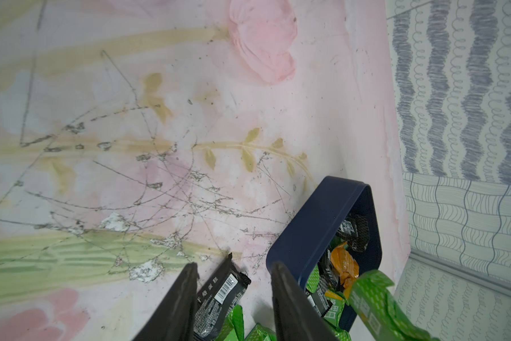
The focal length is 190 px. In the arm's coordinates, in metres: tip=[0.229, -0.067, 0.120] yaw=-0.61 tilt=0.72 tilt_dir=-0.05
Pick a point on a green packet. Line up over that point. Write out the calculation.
Green packet: at (373, 303)
Where the gripper would land: (168, 214)
Offset right in the image ≈ 0.109 m
Offset up in the image ≈ -0.051 m
Image right, in the arm's axes = (cos(yaw), sin(yaw)) = (cos(-0.61), sin(-0.61)) = (0.820, -0.573)
Image up, in the arm's axes = (-sin(yaw), cos(yaw)) = (0.573, 0.820)
Move = offset right × image right + offset up × image up = 0.109 × (0.820, -0.573) + (-0.051) × (0.573, 0.820) = (0.060, -0.104) m
Goal = tip + move = (0.229, -0.067) + (0.060, -0.104) = (0.289, -0.171) m
Length of the move = √(0.060² + (-0.104)²) = 0.120 m
Lined up before moving (within 0.02 m)? 0.120 ≥ 0.02, so no
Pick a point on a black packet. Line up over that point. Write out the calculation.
Black packet: at (222, 290)
Where the gripper would land: (168, 214)
Offset right in the image ≈ 0.047 m
Offset up in the image ≈ -0.083 m
Image right, in the arm's axes = (cos(yaw), sin(yaw)) = (cos(-0.61), sin(-0.61)) = (0.820, -0.573)
Image up, in the arm's axes = (-sin(yaw), cos(yaw)) = (0.573, 0.820)
Move = offset right × image right + offset up × image up = 0.047 × (0.820, -0.573) + (-0.083) × (0.573, 0.820) = (-0.009, -0.095) m
Goal = tip + move = (0.229, -0.067) + (-0.009, -0.095) = (0.220, -0.162) m
Length of the move = √((-0.009)² + (-0.095)²) = 0.095 m
Lined up before moving (within 0.02 m)? 0.095 ≥ 0.02, so no
